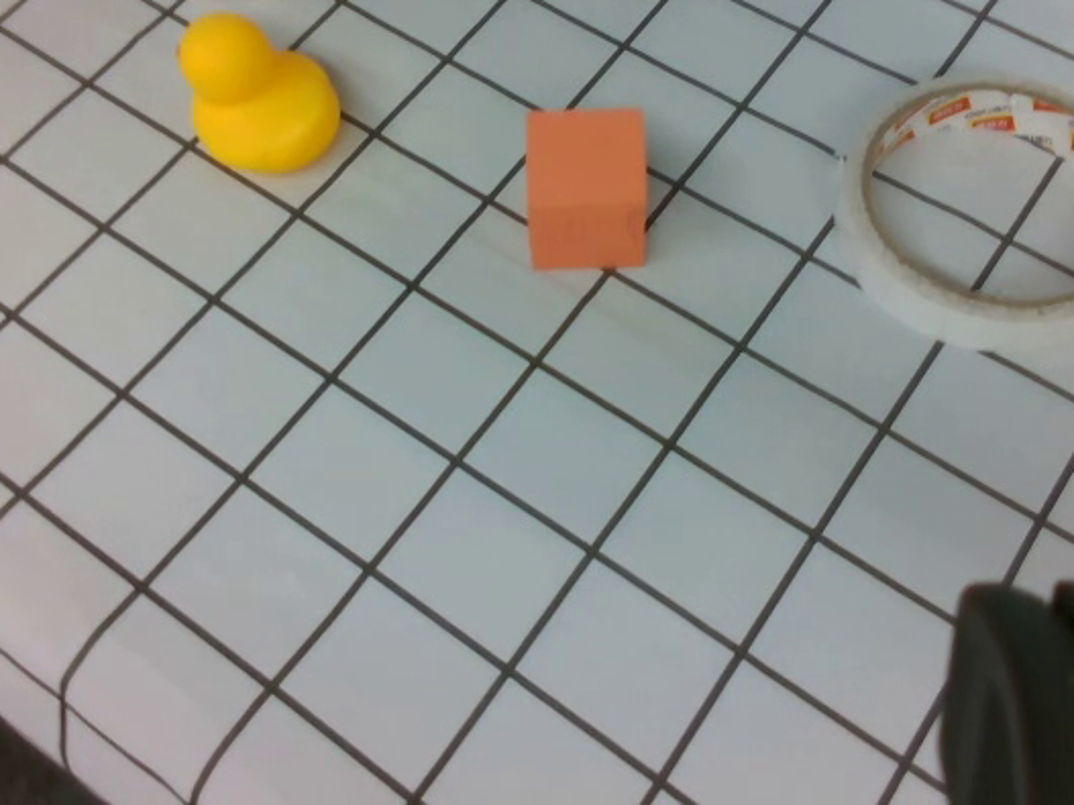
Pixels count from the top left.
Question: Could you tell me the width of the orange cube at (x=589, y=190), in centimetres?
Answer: 3.6 cm

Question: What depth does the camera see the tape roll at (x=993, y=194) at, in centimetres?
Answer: 40.5 cm

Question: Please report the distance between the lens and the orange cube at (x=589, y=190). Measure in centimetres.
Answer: 36.6 cm

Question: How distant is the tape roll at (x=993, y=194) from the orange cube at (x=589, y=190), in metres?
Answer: 0.139 m

